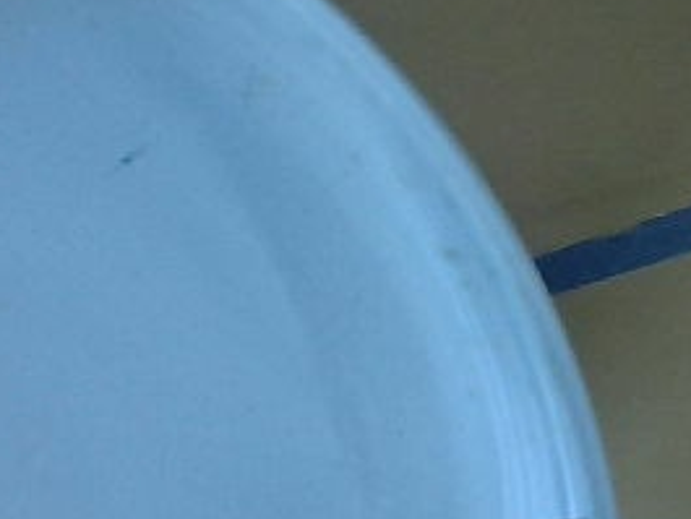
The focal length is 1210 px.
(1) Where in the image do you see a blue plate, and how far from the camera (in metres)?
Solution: (69, 324), 0.192 m
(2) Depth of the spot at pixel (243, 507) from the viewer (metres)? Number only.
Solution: 0.193
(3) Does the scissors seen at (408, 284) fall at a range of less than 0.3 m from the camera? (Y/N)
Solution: not in frame
